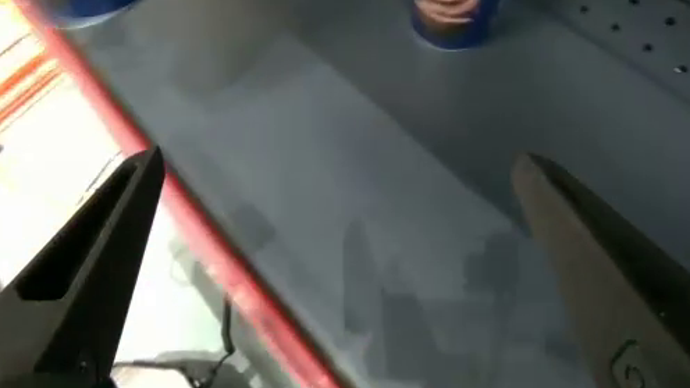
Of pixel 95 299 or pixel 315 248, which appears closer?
pixel 95 299

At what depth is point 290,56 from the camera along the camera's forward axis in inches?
13.66

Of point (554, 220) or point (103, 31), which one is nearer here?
point (554, 220)

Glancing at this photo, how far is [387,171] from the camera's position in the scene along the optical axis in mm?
308

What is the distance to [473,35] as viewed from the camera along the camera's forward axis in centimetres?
33.2

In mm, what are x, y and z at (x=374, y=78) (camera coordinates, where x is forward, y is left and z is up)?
(335, -22, 85)

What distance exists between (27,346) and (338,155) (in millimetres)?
258

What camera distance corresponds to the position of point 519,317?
271 millimetres

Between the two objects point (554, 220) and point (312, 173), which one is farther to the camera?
point (312, 173)

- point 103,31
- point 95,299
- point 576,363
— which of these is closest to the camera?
point 95,299

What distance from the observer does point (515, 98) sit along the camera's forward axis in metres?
0.32

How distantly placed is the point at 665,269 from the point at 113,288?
10.4 cm

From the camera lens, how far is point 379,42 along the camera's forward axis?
0.35 meters

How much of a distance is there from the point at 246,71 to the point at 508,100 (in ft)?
0.63

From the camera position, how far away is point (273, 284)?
282 mm

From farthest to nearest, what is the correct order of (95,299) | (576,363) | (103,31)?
(103,31)
(576,363)
(95,299)

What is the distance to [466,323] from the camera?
271mm

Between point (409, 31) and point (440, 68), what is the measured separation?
4.1 centimetres

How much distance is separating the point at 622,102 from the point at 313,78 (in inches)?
8.43

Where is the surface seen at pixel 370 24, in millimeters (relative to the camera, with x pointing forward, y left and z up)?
(354, -20, 133)

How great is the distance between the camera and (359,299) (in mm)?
278

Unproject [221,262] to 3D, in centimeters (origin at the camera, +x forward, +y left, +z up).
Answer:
(28.8, 7.9, -4.4)
